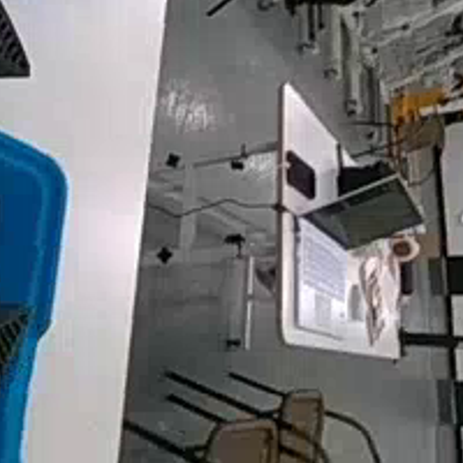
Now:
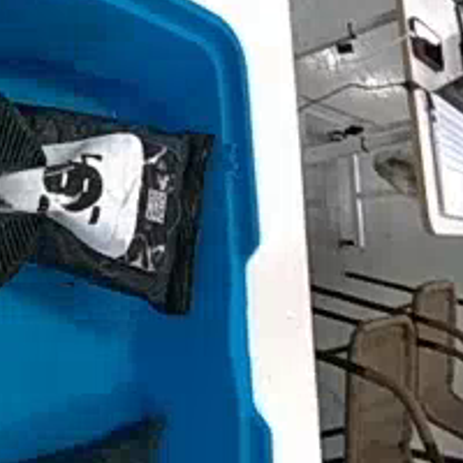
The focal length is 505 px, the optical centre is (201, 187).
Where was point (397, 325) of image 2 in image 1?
[260, 429]
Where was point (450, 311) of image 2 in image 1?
[317, 421]
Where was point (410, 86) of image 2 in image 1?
[279, 209]
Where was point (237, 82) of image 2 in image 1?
[55, 203]
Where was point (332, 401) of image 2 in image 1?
out of view
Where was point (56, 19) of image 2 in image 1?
out of view
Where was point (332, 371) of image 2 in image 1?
out of view
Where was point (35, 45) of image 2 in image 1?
out of view
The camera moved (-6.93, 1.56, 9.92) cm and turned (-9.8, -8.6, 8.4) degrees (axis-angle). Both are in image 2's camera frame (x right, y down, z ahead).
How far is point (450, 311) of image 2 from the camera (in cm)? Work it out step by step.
Match in image 1: (317, 421)
Lens distortion: small
With the camera's turn undone = (317, 421) rotated by (9.8, 8.6, -8.4) degrees = (418, 308)
Parallax in x = 418 - 450 = -32 px
Pixels from centre = 418 - 201 = 217 px
Depth = (focal length * move right - pixels from centre * move ahead) / parallax = (505 * (-6.93) - 217 * 9.92) / (-32) = (-3499.65 - 2152.64) / (-32) = -5652.29 / (-32) = 176.6 cm
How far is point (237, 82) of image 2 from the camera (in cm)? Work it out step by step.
Match in image 1: (55, 203)
Lens distortion: small
With the camera's turn undone = (55, 203) rotated by (9.8, 8.6, -8.4) degrees = (131, 132)
Parallax in x = 131 - 237 = -106 px
Pixels from centre = 131 - 201 = -70 px
Depth = (focal length * move right - pixels from centre * move ahead) / parallax = (505 * (-6.93) - (-70) * 9.92) / (-106) = (-3499.65 - (-694.4)) / (-106) = -2805.25 / (-106) = 26.5 cm
